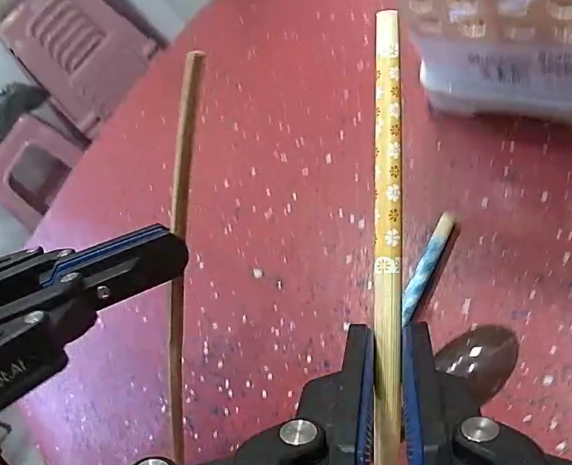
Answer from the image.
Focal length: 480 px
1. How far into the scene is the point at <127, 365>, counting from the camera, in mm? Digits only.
308
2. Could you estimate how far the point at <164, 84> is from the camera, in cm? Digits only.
50.1
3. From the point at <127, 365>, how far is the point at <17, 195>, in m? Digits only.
1.394
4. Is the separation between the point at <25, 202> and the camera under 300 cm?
yep
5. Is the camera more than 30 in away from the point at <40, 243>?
nope
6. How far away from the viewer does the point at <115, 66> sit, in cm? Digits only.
146.5
